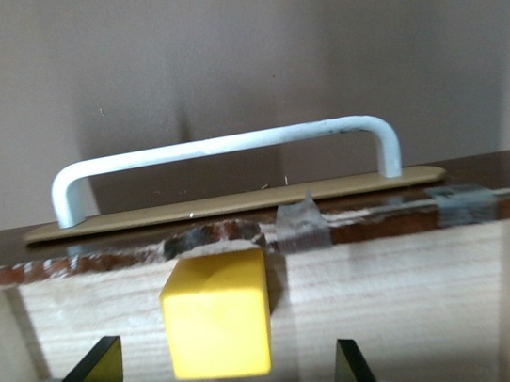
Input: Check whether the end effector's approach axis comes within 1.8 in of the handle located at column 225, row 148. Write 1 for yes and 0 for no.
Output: 0
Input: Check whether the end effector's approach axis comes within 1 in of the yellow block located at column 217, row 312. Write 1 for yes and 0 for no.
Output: 1
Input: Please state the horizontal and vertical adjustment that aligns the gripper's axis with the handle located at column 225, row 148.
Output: Move the gripper 0.1 in left and 3.5 in up.
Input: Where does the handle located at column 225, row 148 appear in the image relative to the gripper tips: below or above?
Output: The handle located at column 225, row 148 appears above the gripper tips in the image.
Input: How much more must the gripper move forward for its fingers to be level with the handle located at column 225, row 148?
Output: I'd say 0.3 in.
